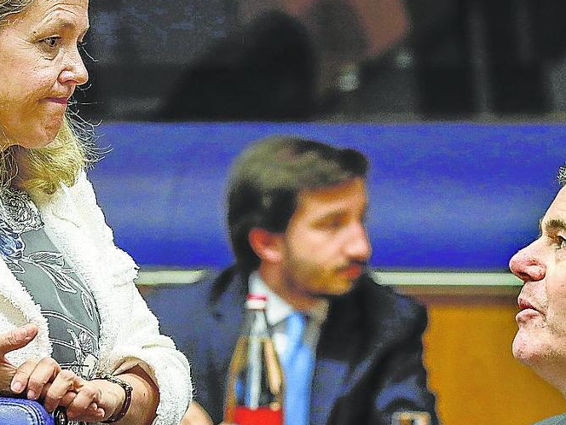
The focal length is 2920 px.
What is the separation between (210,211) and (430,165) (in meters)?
0.63

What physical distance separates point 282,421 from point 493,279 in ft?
6.52

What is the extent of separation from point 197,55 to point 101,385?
4867mm

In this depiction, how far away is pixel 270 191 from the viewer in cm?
787

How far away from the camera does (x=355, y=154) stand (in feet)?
26.3

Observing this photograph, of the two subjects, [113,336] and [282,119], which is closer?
[113,336]

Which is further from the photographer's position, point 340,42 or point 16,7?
point 340,42

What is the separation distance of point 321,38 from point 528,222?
0.81 m

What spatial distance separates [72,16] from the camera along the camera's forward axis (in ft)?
12.4

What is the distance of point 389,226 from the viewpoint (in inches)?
322

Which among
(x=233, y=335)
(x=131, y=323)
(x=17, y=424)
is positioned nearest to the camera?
(x=17, y=424)

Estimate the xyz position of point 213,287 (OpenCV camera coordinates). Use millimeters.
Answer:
(-182, 196, 7660)

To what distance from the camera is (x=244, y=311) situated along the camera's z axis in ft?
24.6

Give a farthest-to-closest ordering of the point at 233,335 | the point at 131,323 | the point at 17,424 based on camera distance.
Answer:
the point at 233,335 → the point at 131,323 → the point at 17,424

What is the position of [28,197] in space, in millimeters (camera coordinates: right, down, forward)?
(-342, -20, 3922)

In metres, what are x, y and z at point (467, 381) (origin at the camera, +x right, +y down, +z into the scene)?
(0.51, 0.47, 8.08)

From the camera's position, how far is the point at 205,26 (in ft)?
27.7

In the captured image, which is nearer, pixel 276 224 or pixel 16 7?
pixel 16 7

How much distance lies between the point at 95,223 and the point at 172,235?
418 centimetres

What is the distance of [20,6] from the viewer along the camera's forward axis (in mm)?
3694

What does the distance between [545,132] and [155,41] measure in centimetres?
117

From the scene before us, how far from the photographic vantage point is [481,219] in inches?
319

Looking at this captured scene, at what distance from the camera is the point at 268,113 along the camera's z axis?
329 inches
